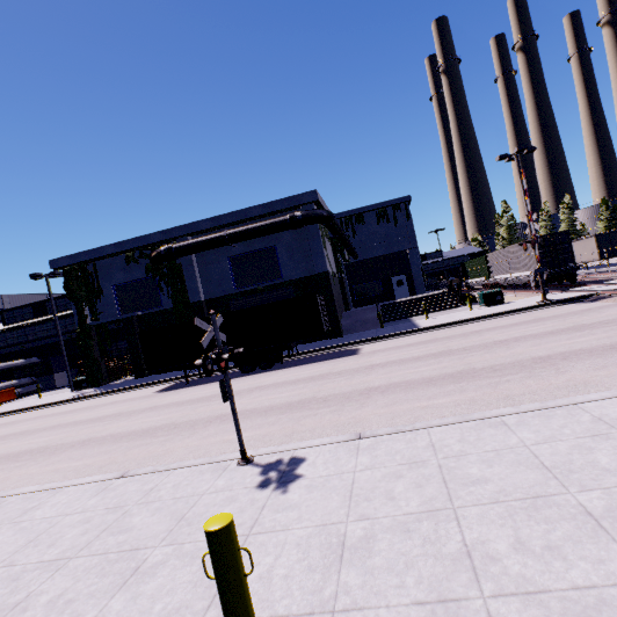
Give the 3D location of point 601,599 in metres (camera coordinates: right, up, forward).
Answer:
(2.18, -2.16, 2.63)

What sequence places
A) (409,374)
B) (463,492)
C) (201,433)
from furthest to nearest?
(409,374) → (201,433) → (463,492)

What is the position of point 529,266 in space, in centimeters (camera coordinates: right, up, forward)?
(1719, 329, 2776)

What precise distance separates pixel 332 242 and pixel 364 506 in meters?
33.3

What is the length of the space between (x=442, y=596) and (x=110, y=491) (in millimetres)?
6501

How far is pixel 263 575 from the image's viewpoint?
3833 mm

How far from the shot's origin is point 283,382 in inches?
625

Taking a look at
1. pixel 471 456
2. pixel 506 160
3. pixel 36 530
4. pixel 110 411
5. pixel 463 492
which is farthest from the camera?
pixel 506 160

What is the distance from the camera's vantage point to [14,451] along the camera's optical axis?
14317mm

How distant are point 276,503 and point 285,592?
171 cm

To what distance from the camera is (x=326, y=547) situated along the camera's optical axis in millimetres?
4011

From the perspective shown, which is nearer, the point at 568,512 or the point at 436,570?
the point at 436,570

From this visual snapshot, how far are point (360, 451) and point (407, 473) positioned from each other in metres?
1.24

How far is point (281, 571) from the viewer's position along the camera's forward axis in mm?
3835

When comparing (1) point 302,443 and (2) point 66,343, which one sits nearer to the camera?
(1) point 302,443

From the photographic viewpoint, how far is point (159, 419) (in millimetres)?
14129

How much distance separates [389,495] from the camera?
186 inches

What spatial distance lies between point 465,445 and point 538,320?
13.9 meters

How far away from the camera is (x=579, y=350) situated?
33.3 ft

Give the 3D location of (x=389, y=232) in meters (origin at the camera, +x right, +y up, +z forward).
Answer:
(12.35, 11.50, 55.46)

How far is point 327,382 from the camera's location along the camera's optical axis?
13.8m

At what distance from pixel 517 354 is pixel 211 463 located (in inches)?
376

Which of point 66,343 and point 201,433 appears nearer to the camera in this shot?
point 201,433
